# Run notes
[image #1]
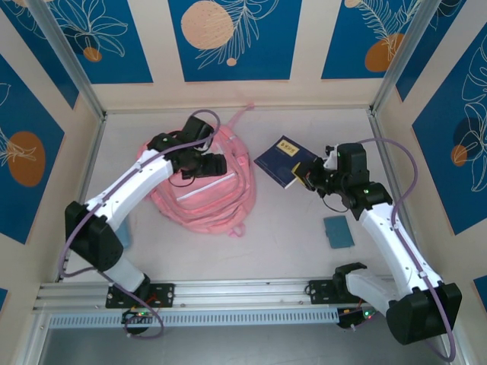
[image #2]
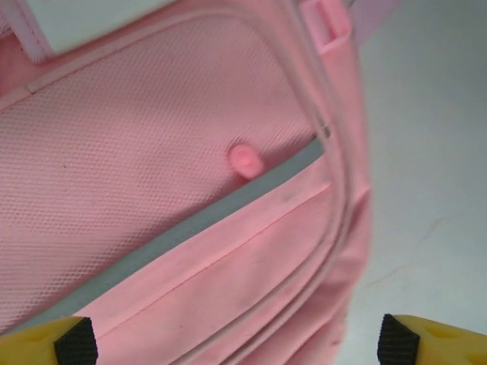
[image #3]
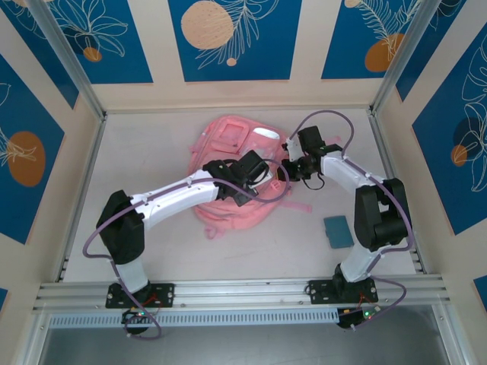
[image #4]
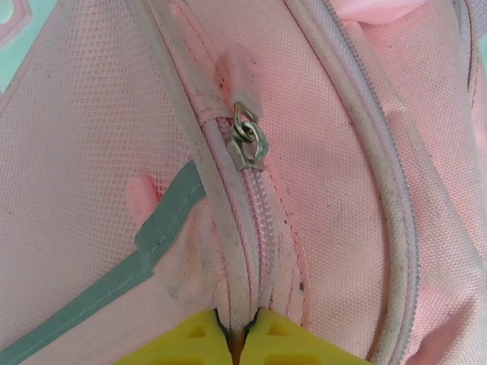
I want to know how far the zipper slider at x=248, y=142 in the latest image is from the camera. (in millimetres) 89 mm
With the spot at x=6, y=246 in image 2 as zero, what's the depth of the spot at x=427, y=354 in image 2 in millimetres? -85 mm
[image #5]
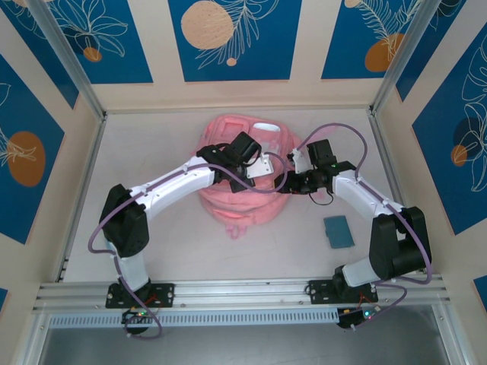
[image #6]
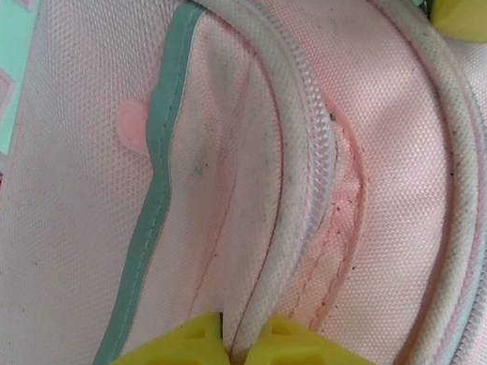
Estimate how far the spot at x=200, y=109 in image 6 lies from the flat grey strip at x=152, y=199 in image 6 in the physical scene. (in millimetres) 29 mm
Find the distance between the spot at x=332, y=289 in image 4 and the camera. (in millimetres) 103 mm
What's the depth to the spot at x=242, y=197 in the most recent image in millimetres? 81 mm
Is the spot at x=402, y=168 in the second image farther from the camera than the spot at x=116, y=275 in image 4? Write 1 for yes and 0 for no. 1
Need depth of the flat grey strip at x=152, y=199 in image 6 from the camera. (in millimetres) 103 mm
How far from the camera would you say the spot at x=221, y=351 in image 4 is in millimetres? 70 mm
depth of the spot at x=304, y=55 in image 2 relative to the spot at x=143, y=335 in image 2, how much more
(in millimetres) 48 mm
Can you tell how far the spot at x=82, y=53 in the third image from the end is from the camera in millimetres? 113 mm
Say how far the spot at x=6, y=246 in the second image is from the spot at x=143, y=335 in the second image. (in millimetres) 76 mm
